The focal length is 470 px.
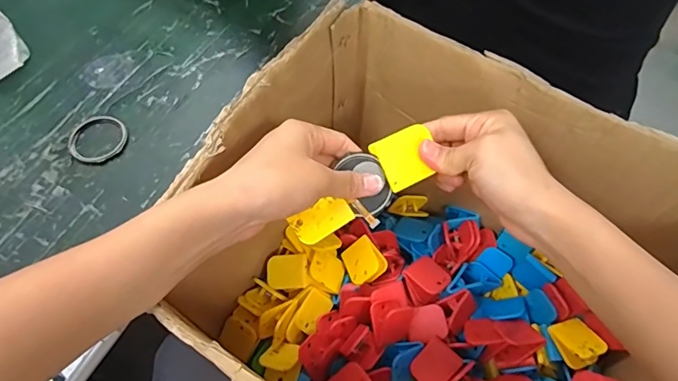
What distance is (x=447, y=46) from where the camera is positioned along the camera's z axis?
0.372 metres

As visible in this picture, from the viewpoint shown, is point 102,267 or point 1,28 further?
point 1,28

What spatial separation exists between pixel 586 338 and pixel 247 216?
359mm

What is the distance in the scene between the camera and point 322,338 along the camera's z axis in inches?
18.61

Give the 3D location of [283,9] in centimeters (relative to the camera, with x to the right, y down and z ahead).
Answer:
(-5.7, -18.7, 48.8)

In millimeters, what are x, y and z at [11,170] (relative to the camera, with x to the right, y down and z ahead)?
(-266, -17, 384)

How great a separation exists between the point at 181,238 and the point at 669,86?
1676mm

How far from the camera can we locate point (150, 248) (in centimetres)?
24.5

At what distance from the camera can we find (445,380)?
44.5 cm

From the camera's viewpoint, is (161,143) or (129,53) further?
(129,53)

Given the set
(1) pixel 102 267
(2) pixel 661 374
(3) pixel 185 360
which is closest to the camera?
(1) pixel 102 267

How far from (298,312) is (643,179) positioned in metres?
0.326

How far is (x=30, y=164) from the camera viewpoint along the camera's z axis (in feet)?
1.273

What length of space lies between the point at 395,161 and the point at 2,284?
23.8cm

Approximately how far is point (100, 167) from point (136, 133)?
0.041m

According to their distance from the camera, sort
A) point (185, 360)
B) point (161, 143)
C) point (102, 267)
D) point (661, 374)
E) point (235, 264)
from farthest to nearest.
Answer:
point (185, 360) → point (235, 264) → point (161, 143) → point (661, 374) → point (102, 267)

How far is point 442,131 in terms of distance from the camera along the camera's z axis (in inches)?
13.58

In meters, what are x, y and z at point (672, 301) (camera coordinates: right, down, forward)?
(0.182, 0.061, 0.258)

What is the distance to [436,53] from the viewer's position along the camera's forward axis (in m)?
0.380

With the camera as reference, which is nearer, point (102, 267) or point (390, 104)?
point (102, 267)

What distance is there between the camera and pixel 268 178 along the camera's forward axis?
0.272 meters

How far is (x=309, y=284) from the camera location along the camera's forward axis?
488 millimetres

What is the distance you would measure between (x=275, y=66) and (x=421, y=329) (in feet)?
0.940
